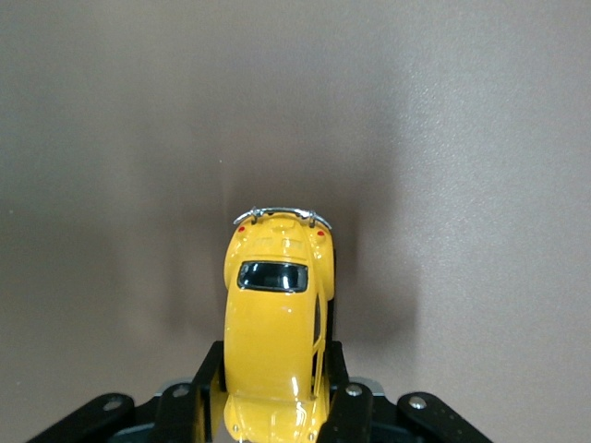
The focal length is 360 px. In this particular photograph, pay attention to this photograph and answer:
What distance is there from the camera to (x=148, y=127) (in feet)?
0.536

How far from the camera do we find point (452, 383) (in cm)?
16.2

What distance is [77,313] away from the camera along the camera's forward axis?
18.5 cm

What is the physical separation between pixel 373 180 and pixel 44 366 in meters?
0.200

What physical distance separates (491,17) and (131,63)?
151 millimetres

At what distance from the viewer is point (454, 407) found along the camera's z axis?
163 mm

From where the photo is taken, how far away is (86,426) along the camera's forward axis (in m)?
0.098

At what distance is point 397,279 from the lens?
158 millimetres

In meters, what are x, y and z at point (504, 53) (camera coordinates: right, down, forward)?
(0.080, -0.066, 0.137)

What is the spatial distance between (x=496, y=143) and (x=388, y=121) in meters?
0.044

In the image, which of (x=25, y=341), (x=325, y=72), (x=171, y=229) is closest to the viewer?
(x=325, y=72)

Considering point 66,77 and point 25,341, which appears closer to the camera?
point 66,77

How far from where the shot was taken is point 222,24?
0.151 metres

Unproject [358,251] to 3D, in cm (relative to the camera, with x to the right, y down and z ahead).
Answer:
(2.7, 1.1, 15.8)

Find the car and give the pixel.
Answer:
[275,313]

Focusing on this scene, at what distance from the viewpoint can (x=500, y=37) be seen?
0.448 ft

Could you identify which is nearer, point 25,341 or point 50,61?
point 50,61

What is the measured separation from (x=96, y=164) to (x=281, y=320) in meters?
0.118
